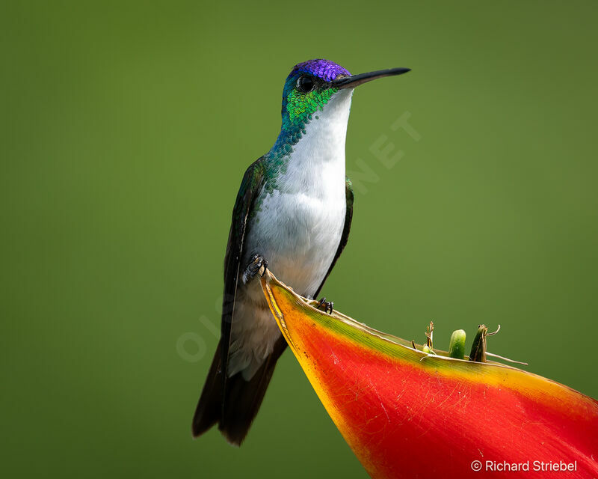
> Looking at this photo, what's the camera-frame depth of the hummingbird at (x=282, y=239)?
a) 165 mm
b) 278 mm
a
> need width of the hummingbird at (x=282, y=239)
23 mm
